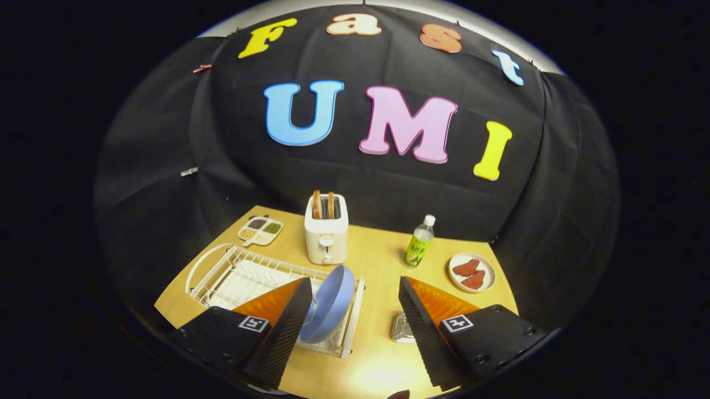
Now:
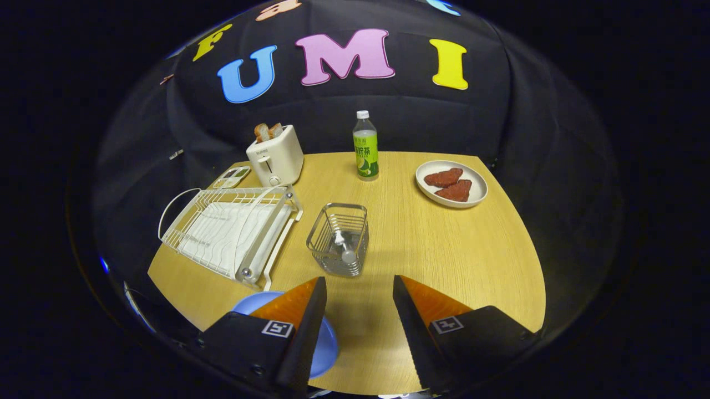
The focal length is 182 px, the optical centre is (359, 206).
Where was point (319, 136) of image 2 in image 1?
[361, 208]
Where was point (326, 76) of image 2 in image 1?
[386, 147]
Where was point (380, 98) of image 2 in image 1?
[425, 183]
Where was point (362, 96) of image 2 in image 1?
[411, 178]
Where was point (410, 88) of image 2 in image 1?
[453, 176]
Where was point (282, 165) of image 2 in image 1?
[338, 248]
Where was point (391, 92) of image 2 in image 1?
[436, 178]
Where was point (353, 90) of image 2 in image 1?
[404, 169]
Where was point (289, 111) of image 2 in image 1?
[336, 173]
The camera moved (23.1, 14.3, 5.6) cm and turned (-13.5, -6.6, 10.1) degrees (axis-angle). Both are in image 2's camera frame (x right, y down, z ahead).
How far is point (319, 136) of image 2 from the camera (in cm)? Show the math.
In image 1: (361, 208)
Lens distortion: too large to triangulate
Depth ≈ 68.5 cm
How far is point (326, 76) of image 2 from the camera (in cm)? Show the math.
In image 1: (386, 147)
Lens distortion: too large to triangulate
Depth ≈ 49.0 cm
